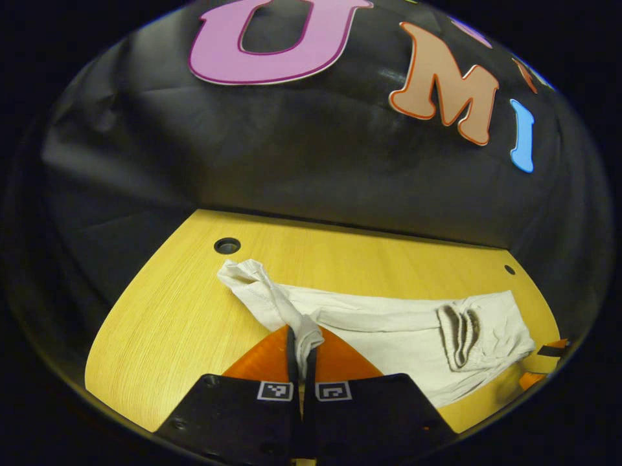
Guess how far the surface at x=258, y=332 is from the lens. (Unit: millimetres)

Estimated at 231 millimetres.

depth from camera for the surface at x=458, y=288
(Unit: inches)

Its depth is about 13.6 inches.

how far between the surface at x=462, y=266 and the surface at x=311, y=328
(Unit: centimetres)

About 48.4 centimetres, straight-line.

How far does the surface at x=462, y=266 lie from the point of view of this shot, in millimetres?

419 millimetres from the camera.

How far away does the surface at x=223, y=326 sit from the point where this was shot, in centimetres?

Roughly 22.8 centimetres.

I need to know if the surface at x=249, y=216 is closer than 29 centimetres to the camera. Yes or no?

No.

